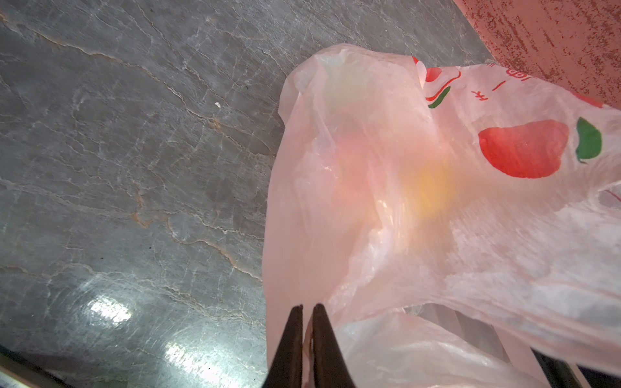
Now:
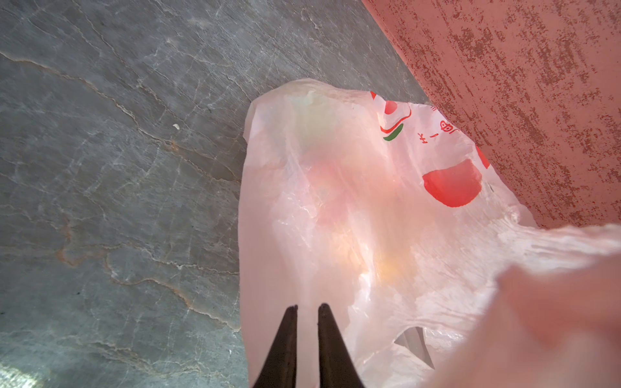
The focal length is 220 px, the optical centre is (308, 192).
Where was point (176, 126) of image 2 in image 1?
[217, 104]
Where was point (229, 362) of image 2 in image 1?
[265, 315]
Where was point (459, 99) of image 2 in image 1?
[534, 52]
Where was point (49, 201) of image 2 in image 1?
[124, 173]
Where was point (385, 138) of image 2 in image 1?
[428, 104]
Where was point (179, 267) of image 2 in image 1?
[225, 232]
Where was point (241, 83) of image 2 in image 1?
[276, 57]
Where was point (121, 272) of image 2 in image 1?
[179, 233]
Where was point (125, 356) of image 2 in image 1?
[186, 300]
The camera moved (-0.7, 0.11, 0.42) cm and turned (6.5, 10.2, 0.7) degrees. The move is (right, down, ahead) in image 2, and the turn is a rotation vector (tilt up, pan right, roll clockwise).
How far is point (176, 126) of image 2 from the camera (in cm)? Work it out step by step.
In image 1: (217, 104)
Lens distortion: small
With the camera's turn undone = (217, 104) rotated by (-6.5, -10.2, -0.7) degrees = (171, 126)
Shift in x = 171 - 176 = -5 px, too small to triangulate
Estimated depth ≈ 20.2 cm
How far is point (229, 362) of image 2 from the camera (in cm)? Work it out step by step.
In image 1: (265, 315)
Lens distortion: small, but non-square pixels can throw off triangulation
Estimated depth ≈ 17.8 cm
